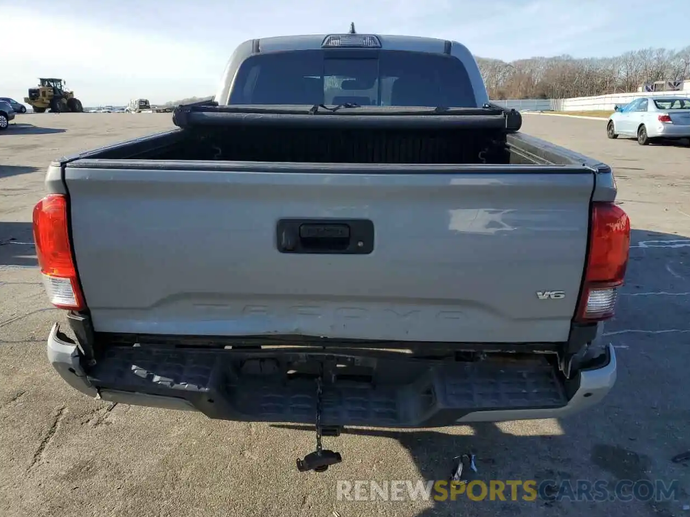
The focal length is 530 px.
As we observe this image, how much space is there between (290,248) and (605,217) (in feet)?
3.88

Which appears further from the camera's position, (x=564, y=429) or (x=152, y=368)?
(x=564, y=429)

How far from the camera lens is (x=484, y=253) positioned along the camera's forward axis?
2.00 m

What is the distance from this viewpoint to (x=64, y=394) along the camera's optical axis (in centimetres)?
347

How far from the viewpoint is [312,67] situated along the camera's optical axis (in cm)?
434

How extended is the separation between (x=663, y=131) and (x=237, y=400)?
732 inches

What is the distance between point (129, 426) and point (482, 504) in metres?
2.06

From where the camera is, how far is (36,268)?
5.86 meters

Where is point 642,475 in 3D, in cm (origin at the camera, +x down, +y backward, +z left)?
(115, -277, -157)

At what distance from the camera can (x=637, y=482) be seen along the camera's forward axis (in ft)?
8.93

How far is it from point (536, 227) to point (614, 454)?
5.73 feet

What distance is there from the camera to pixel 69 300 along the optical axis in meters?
2.16

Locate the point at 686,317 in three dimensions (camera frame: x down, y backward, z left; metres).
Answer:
(0.52, -4.58, -2.98)

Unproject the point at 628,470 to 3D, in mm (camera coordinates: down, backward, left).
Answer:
(1136, -2806, -1516)

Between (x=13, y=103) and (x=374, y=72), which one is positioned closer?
(x=374, y=72)

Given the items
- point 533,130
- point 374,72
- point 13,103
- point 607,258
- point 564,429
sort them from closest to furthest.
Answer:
point 607,258 < point 564,429 < point 374,72 < point 533,130 < point 13,103

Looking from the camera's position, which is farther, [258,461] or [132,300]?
[258,461]

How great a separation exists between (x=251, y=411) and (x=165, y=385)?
37cm

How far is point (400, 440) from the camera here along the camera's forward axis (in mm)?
3055

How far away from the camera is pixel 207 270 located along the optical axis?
6.80 ft

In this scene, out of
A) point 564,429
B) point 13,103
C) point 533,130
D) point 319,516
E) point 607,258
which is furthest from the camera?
point 13,103

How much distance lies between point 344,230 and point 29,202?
924 cm

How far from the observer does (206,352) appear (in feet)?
7.54
